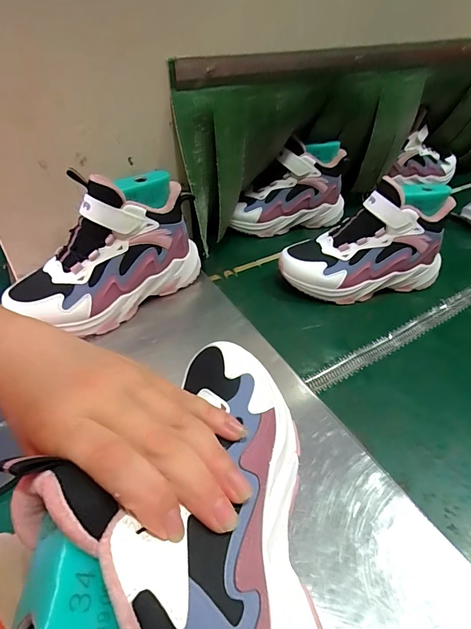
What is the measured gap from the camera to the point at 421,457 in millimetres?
352

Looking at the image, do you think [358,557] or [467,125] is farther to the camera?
[467,125]

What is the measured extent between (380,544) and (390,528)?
1.5cm

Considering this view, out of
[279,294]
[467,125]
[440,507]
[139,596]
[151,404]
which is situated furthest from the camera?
[467,125]

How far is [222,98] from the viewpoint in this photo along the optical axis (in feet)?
1.50

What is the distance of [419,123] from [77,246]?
673 millimetres

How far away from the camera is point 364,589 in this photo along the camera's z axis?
247 mm

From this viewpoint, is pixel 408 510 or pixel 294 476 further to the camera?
pixel 408 510

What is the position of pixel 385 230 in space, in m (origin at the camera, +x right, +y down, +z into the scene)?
(0.194, -0.108, 0.489)

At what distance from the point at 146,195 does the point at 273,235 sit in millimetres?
284

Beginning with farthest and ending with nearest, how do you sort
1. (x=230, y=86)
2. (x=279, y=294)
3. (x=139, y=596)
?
(x=279, y=294)
(x=230, y=86)
(x=139, y=596)

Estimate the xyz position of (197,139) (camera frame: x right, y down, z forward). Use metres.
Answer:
(-0.048, -0.218, 0.473)

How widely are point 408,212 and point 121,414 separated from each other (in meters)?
0.44

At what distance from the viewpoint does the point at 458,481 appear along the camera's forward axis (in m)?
0.34

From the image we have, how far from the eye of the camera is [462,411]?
0.39 metres

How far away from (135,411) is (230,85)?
428mm

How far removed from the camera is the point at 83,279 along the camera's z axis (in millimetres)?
411

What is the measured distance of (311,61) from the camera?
1.581 feet

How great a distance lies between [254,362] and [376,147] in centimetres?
54.3

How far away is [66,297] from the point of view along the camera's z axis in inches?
15.97

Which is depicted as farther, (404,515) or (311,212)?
(311,212)

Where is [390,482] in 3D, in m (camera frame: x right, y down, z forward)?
(0.123, 0.134, 0.301)

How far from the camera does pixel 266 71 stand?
1.560ft
